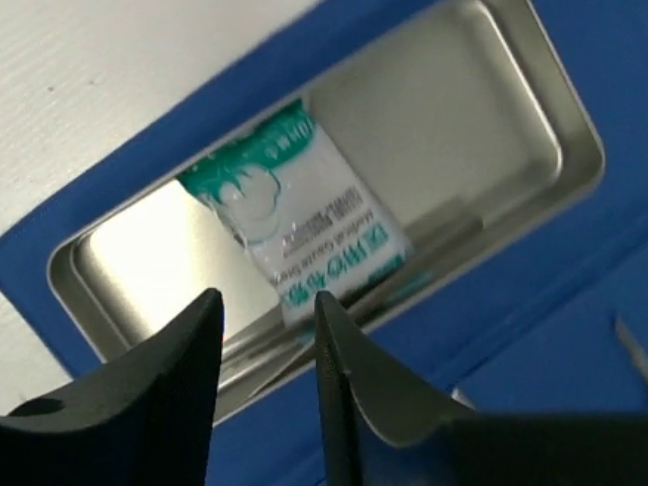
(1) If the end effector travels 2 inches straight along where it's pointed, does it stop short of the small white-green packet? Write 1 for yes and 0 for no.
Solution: 1
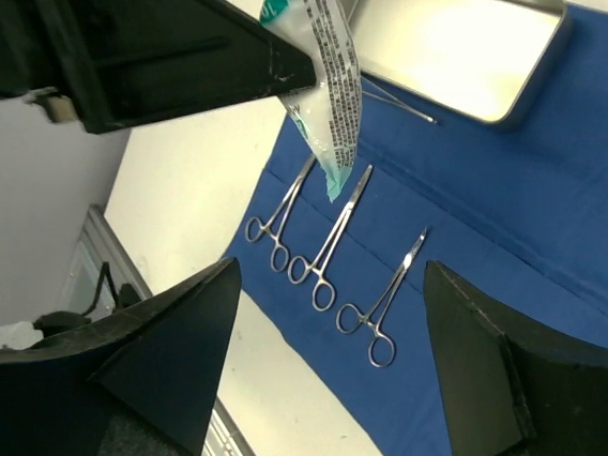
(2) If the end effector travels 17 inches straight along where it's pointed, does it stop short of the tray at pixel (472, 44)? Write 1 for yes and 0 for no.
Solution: 0
